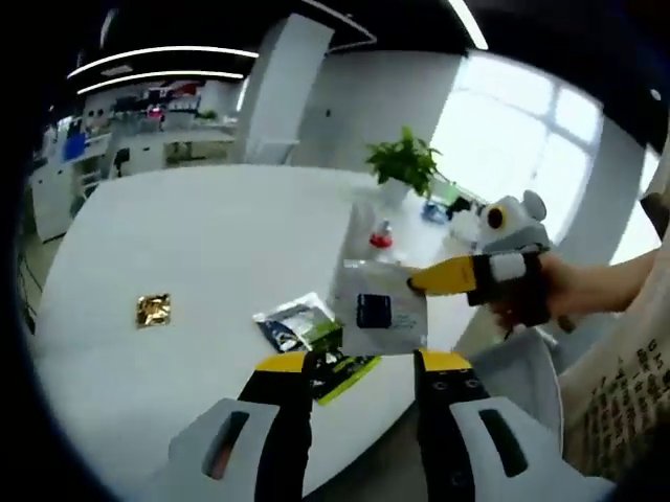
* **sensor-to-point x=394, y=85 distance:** 2.12 m.
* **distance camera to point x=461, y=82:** 1.69 m.
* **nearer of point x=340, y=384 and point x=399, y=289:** Point x=399, y=289.
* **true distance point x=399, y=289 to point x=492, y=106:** 2.58 m.
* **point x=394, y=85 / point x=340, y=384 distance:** 3.00 m.
